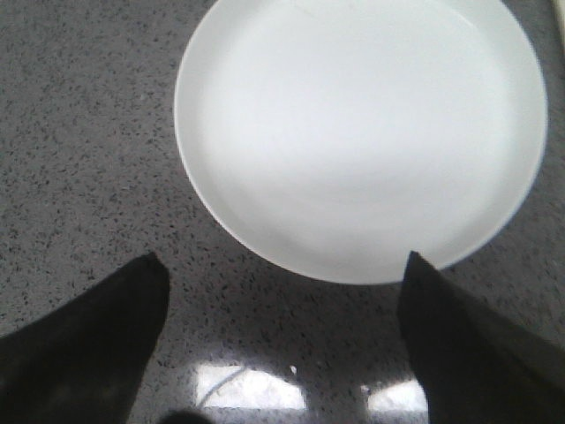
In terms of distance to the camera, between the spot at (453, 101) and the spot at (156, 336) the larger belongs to the spot at (453, 101).
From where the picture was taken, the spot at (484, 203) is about 22cm away.
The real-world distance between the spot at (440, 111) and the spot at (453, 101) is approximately 1cm.
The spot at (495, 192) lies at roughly 22cm from the camera.
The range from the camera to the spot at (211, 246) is 23cm.
